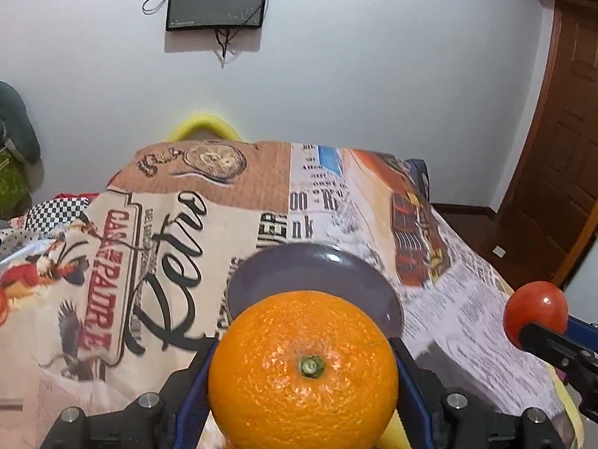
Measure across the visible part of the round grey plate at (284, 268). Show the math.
Actual span ≈ 19.3 cm
Edges: (231, 276), (396, 295)
Span in pixels = √((396 − 231)² + (295 − 276)²) = 166 px
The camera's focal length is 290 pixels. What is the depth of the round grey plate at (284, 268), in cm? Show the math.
Depth = focal length × actual span / span in pixels = 290 × 19.3 / 166 = 33.7 cm
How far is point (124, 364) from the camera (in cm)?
22.7
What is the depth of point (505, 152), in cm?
167.5
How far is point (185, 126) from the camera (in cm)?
110.0
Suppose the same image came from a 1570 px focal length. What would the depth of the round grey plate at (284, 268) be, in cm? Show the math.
Depth = focal length × actual span / span in pixels = 1570 × 19.3 / 166 = 182.5 cm
